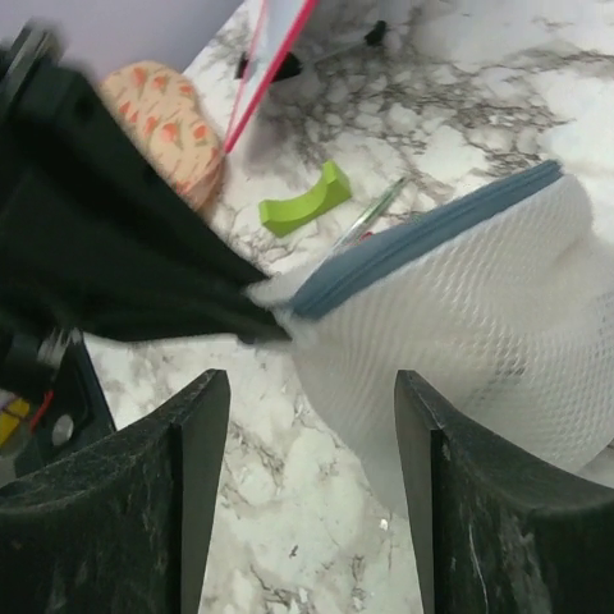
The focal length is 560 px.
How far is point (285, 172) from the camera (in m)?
0.512
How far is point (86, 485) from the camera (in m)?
0.073
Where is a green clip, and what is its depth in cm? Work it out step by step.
Position in the image: (283, 214)
Edge pixels: (263, 226), (344, 176)
Apparent size = sqrt((344 - 263)^2 + (226 - 176)^2) = 95 px
True size: about 7.8 cm
Depth = focal length * true size / apparent size = 560 * 7.8 / 95 = 46.0 cm
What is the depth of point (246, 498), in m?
0.385
